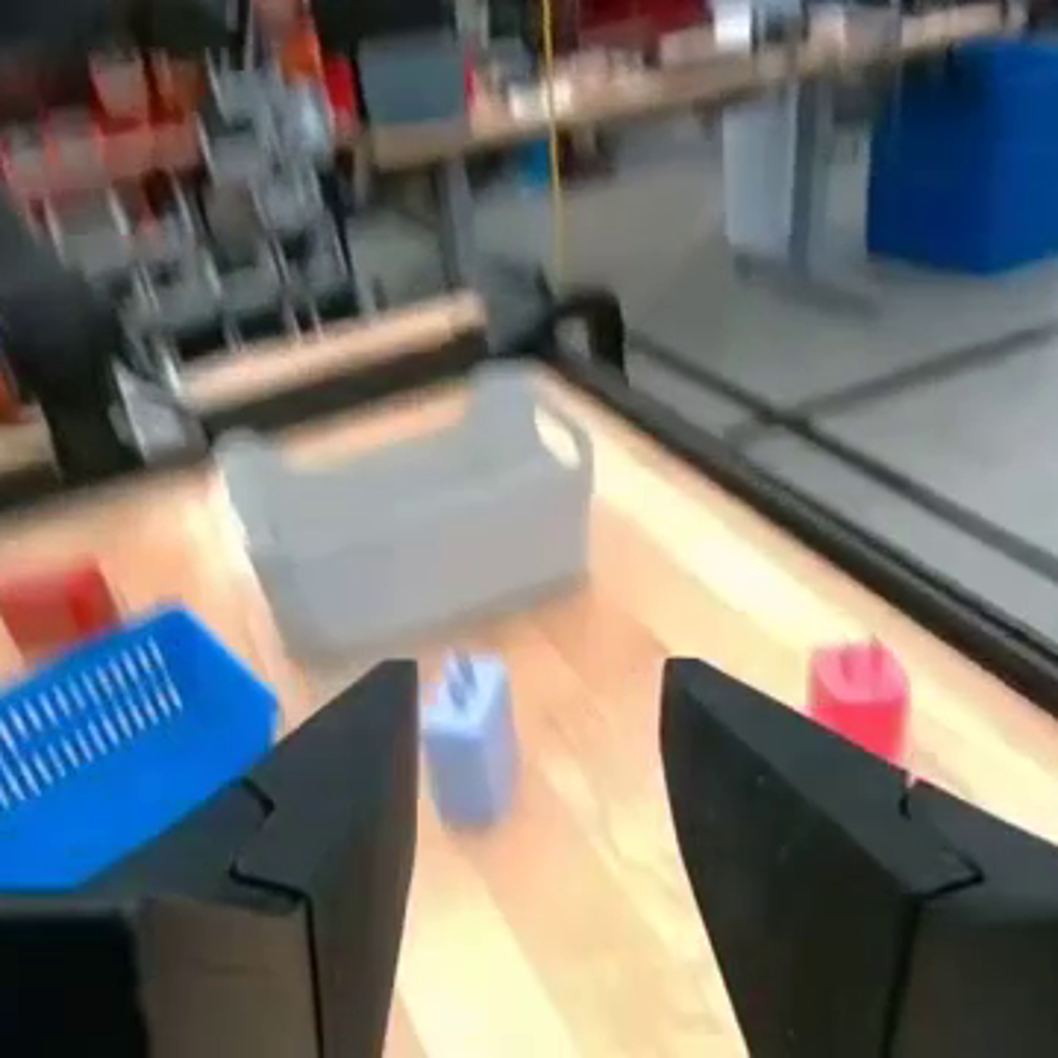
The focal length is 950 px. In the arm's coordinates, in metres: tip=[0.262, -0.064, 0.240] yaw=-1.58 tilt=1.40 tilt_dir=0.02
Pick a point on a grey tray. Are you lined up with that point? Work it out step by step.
Grey tray: at (415, 515)
Where the gripper would land if it went straight down: below the image
Error right in the image ≈ -0.050 m
Error up in the image ≈ 0.324 m
Image right, in the arm's axes = (cos(yaw), sin(yaw)) = (cos(-1.58), sin(-1.58)) = (-0.009, -1.000)
Image up, in the arm's axes = (-sin(yaw), cos(yaw)) = (1.000, -0.009)
Move = error right × image right + error up × image up = -0.050 × (-0.009, -1.000) + 0.324 × (1.000, -0.009) = (0.324, 0.047) m
Target = tip + move = (0.262, -0.064) + (0.324, 0.047) = (0.586, -0.017) m
Distance to move = √(0.324² + 0.047²) = 0.327 m
Lined up (within 0.02 m)? 0.327 ≥ 0.02, so no
